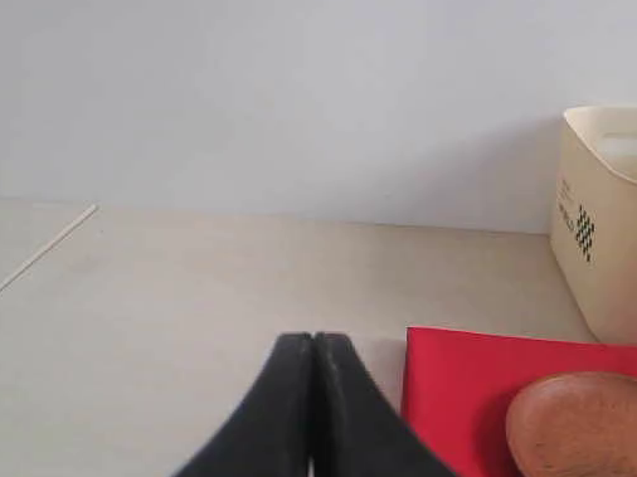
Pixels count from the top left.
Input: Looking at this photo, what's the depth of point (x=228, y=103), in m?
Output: 0.679 metres
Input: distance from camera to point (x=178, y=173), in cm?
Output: 72.4 centimetres
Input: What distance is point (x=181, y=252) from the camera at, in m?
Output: 0.652 metres
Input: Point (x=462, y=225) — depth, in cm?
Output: 70.8 centimetres
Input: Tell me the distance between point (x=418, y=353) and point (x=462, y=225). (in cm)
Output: 26.7 centimetres
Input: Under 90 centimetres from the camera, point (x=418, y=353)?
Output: yes
